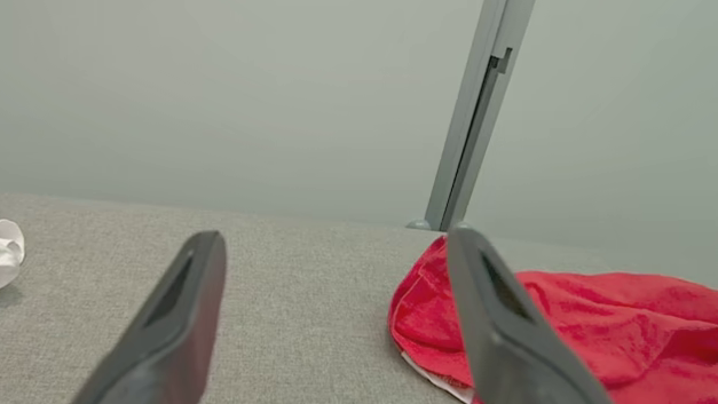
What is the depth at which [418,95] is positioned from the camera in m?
0.745

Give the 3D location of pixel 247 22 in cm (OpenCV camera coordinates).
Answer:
(-13.4, -21.6, 66.6)

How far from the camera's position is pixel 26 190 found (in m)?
0.718

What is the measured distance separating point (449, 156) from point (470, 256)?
71.5 cm

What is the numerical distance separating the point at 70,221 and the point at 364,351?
24.3 cm

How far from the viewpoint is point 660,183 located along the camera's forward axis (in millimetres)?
868

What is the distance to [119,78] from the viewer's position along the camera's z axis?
67.3cm

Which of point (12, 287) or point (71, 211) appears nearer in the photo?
point (12, 287)

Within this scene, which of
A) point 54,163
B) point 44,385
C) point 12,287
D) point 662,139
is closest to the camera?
point 44,385

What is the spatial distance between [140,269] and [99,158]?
15.96 inches

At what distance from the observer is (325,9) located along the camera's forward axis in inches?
26.54

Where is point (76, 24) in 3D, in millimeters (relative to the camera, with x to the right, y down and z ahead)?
(-329, -206, 636)

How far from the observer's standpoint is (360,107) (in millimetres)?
739

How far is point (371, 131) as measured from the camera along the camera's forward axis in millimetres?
757

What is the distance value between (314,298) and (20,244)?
0.195 m

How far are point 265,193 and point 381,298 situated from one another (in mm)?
418

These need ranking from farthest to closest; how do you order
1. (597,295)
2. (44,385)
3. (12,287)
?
(597,295) > (12,287) > (44,385)

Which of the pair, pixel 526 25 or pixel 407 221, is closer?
pixel 526 25

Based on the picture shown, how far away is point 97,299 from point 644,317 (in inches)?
13.06

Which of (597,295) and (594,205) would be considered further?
(594,205)

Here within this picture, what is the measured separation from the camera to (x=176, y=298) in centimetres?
8.7

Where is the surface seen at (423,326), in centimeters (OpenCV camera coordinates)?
(3.8, 7.4, 34.3)

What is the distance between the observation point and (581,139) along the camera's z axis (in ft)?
2.685
